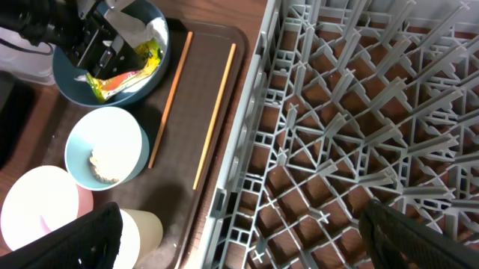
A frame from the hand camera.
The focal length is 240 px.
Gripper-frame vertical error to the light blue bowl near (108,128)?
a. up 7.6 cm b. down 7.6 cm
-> b
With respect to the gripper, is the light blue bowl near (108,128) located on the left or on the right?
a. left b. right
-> a
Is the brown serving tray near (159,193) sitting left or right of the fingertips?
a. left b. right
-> a
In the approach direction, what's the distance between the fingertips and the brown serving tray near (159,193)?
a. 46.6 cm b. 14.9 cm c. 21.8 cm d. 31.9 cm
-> c
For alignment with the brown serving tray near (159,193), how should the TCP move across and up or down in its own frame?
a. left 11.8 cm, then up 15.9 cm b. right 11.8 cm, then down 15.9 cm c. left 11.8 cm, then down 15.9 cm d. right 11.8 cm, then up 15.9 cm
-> c
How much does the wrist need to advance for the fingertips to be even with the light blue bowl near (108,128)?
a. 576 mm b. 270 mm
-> b
